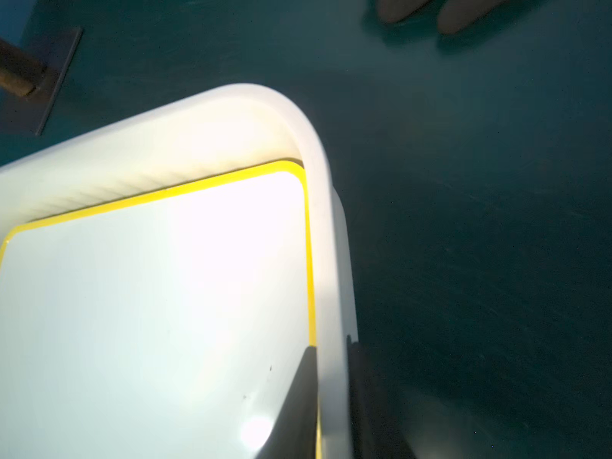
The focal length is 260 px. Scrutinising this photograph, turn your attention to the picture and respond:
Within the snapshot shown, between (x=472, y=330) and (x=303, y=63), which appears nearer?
(x=472, y=330)

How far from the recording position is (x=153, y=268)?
164 mm

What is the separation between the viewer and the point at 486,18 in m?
0.14

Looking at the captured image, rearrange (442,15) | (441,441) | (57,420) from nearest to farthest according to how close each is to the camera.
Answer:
(441,441), (442,15), (57,420)

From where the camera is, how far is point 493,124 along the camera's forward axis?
5.12 inches

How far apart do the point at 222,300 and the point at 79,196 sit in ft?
0.45

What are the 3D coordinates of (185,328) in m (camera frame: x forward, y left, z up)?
(0.146, 0.064, -0.049)

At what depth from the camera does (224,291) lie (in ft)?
0.46

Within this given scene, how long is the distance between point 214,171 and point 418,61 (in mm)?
141

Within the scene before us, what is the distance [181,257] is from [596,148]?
220 mm

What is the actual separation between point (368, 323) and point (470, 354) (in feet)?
0.16

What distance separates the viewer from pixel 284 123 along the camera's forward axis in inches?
4.15

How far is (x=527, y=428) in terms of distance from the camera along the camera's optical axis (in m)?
0.11

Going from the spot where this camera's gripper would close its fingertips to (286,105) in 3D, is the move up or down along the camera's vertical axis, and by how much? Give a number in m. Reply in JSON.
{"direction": "up", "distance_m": 0.094}

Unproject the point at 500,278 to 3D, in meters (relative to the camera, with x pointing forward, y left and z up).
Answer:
(0.118, -0.094, -0.022)

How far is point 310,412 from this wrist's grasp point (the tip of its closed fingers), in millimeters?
31

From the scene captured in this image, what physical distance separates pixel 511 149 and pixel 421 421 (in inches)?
5.29

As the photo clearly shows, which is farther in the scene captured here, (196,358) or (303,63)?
(303,63)

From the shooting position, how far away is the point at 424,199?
0.14 metres

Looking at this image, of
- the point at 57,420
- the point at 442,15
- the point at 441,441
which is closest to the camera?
the point at 441,441

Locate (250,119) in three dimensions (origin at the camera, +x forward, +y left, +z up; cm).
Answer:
(12.5, 2.6, 5.0)

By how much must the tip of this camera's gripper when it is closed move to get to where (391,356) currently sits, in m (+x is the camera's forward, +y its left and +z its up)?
(0.036, -0.037, -0.014)

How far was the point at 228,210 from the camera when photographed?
0.489 feet

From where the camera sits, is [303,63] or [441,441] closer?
[441,441]

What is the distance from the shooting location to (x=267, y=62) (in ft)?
0.67

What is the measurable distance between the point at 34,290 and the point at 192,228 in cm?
15.3

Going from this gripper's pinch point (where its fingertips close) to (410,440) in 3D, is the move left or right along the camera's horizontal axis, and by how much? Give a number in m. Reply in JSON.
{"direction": "right", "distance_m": 0.042}
